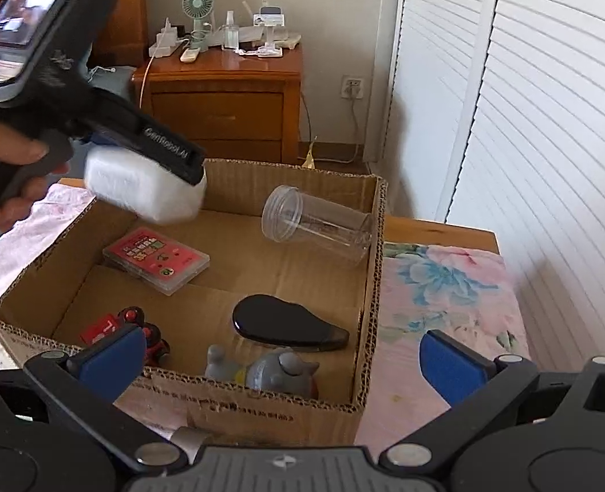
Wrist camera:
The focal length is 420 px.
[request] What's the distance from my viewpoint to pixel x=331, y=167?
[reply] 163.9 centimetres
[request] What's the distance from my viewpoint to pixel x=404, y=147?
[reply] 127.4 centimetres
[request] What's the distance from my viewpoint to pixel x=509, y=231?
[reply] 58.5 centimetres
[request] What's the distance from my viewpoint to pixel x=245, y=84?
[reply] 108.6 centimetres
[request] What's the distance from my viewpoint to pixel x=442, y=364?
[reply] 11.6 centimetres
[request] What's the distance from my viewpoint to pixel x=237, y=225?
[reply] 42.6 centimetres
